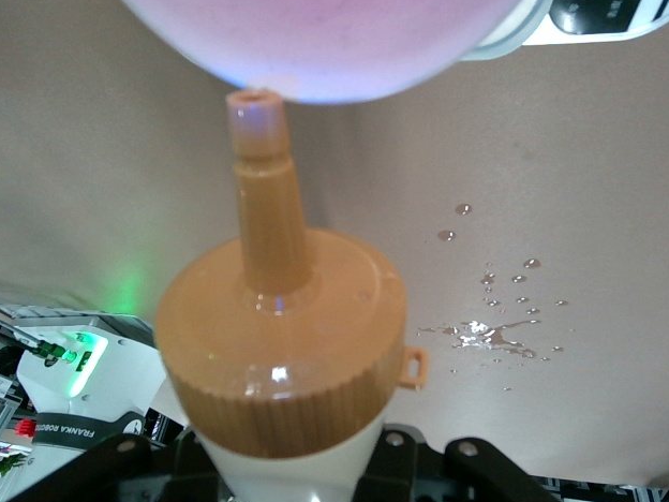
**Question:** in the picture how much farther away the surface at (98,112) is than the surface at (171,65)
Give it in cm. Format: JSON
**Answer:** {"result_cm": 3.4}

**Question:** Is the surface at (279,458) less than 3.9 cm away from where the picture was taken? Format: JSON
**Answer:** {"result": false}

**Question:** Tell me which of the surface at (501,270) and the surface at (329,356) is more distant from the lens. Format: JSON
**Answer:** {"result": "surface at (501,270)"}

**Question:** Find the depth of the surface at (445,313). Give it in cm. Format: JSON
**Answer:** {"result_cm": 40.8}

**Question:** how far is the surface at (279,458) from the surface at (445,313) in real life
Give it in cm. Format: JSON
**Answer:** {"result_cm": 33.8}

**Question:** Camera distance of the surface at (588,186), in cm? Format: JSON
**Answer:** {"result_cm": 25.2}

